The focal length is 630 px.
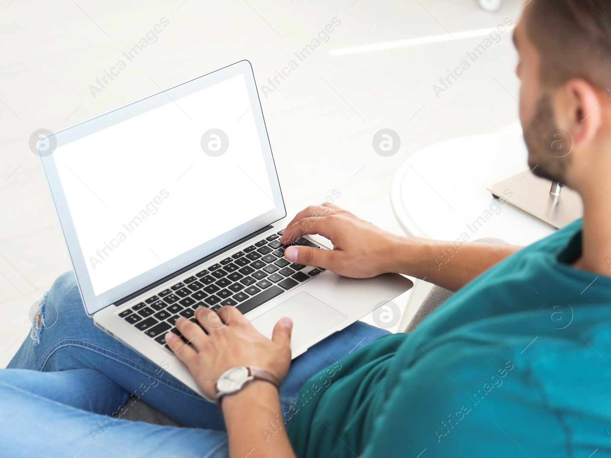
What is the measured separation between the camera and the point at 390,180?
8.15ft

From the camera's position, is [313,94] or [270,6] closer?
[313,94]

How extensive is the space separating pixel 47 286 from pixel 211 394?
127 centimetres

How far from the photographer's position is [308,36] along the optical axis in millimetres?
3588

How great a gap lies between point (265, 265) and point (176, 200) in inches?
7.8

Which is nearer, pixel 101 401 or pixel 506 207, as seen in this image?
pixel 101 401

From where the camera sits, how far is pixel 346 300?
107cm

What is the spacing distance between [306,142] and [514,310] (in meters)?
2.10

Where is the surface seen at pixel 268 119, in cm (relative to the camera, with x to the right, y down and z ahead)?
(-17, -49, 284)

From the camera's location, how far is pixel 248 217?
1.18m

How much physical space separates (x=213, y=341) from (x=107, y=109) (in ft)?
7.00

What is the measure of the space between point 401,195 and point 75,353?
768 millimetres

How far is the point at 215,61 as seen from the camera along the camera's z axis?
328 centimetres

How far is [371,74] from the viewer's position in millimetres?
3229

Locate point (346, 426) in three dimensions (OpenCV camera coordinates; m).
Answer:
(0.06, 0.27, 0.86)

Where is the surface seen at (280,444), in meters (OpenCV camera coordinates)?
(-0.03, 0.28, 0.81)

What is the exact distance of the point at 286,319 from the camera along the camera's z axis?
39.1 inches

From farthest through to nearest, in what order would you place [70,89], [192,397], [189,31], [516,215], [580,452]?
[189,31]
[70,89]
[516,215]
[192,397]
[580,452]

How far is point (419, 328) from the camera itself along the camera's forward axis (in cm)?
77

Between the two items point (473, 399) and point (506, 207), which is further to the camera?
point (506, 207)

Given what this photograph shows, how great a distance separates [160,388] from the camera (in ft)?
3.32

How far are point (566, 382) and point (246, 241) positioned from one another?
70 cm

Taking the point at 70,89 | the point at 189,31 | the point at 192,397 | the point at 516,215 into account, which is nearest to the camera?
the point at 192,397
